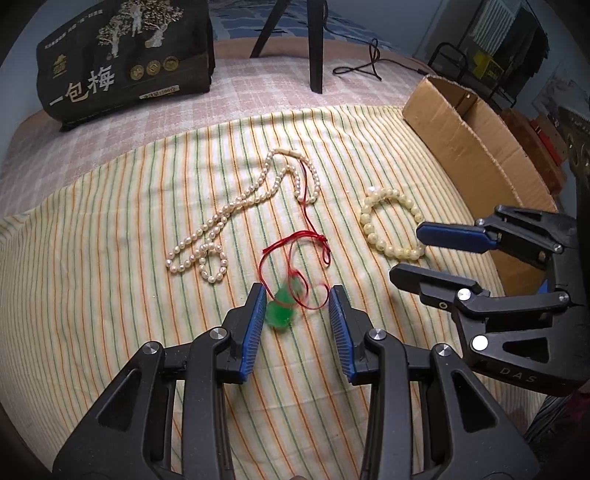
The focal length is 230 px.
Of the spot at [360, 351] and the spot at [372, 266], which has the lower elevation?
spot at [372, 266]
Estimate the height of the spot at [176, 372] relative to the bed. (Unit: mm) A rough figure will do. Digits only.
46
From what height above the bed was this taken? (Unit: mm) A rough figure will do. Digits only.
128
